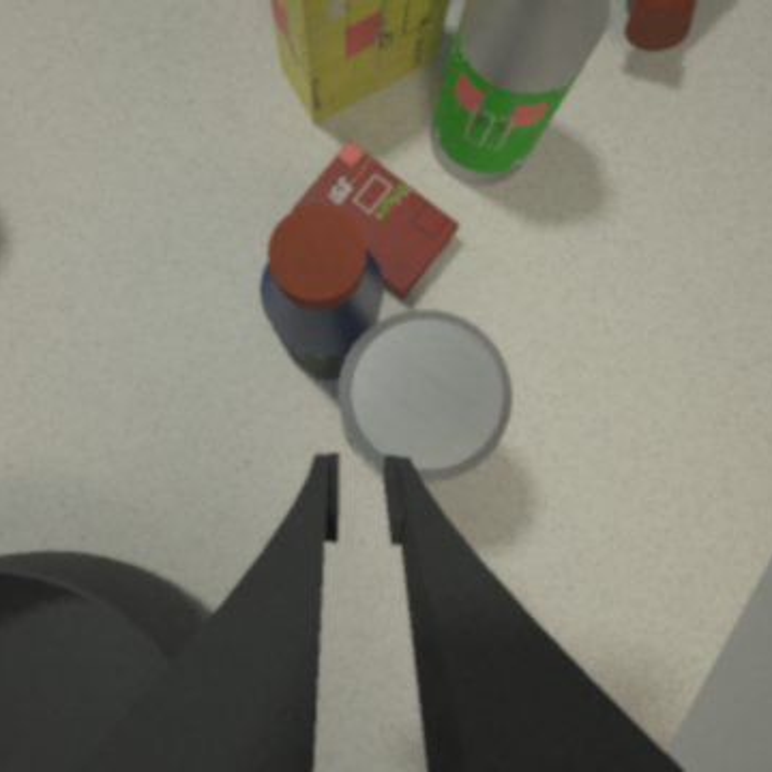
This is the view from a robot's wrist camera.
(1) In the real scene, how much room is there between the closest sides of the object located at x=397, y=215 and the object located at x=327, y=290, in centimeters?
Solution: 1.5 cm
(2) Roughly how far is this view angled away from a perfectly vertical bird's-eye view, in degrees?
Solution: 7 deg
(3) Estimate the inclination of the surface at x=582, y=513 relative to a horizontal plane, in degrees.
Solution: 0 deg
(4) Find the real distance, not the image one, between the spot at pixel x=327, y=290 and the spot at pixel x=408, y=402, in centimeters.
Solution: 4.1 cm
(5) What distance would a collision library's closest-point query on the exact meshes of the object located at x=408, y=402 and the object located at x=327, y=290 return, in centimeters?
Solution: 0.4 cm
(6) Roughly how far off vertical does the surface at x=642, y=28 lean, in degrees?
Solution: 0 deg
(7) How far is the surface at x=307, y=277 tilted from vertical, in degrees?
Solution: 90 deg
